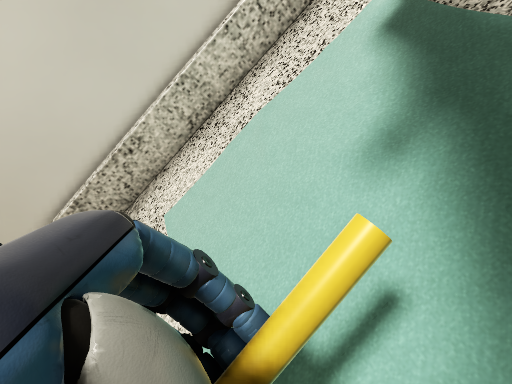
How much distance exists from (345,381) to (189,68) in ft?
1.139

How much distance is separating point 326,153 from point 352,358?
0.148m

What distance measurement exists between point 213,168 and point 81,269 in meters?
0.314

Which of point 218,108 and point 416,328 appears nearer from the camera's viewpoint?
point 416,328

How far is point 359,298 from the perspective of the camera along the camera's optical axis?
8.42 inches

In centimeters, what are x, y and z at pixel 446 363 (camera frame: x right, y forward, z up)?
(8.4, 17.1, -7.5)

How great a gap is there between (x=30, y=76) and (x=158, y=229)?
0.650 feet

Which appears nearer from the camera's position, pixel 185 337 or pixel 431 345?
pixel 185 337

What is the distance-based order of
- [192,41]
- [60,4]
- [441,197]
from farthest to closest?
[192,41] → [60,4] → [441,197]

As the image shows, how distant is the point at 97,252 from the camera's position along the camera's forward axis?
9.2 cm

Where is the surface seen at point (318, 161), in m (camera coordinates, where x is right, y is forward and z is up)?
(0.047, 0.294, 0.023)

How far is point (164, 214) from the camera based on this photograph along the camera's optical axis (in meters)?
0.416

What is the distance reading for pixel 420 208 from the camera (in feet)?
0.713

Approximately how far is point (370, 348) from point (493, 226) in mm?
84

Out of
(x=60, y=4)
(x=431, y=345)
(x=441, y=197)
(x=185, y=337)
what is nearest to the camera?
(x=185, y=337)

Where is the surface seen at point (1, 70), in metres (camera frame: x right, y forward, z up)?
(-0.246, 0.377, 0.118)

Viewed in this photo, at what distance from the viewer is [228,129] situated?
1.369ft

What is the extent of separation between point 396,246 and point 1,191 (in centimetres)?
42.2

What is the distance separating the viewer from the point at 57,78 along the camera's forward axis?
39.7 cm

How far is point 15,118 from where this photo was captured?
40.1cm

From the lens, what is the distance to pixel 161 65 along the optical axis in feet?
1.398

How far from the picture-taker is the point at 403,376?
179 millimetres

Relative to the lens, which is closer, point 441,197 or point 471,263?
point 471,263
